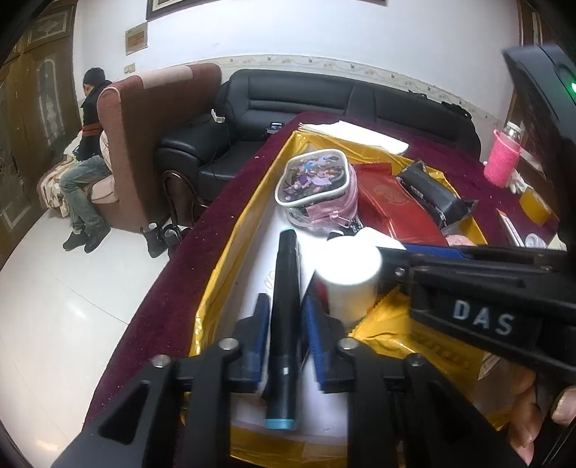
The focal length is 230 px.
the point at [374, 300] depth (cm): 11.3
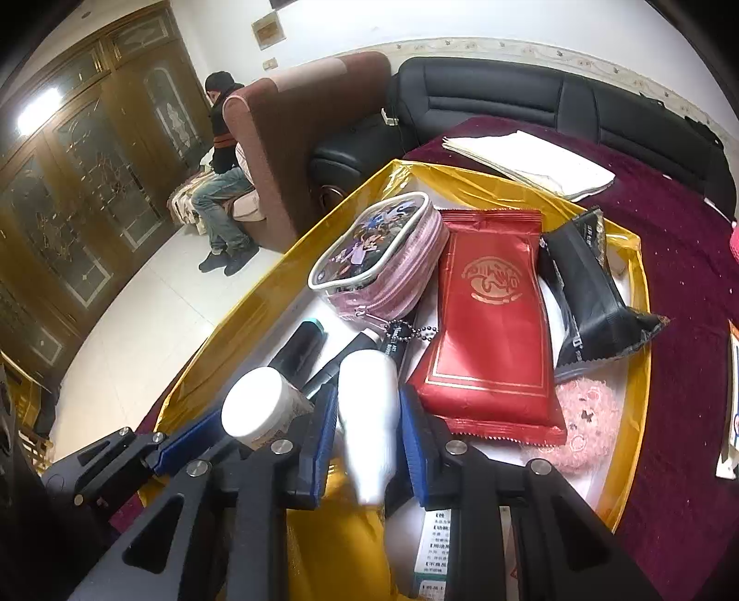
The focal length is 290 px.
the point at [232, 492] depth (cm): 6.3
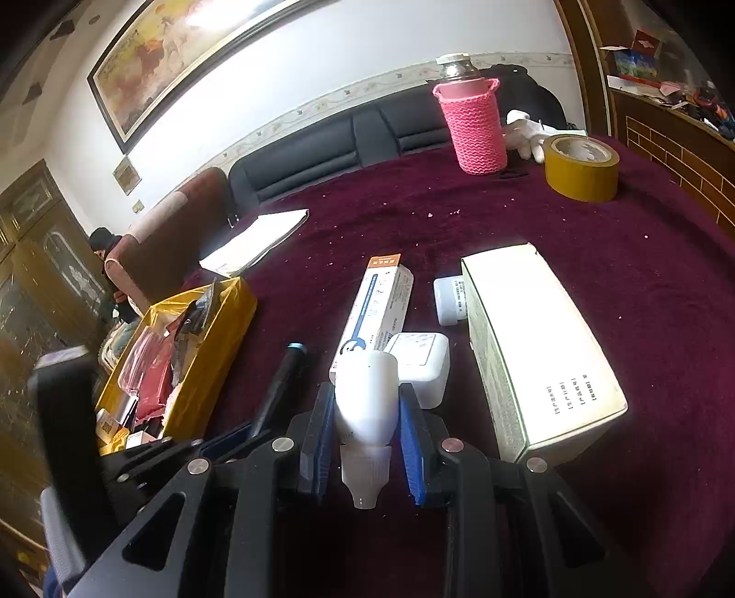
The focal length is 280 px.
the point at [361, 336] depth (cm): 20.6
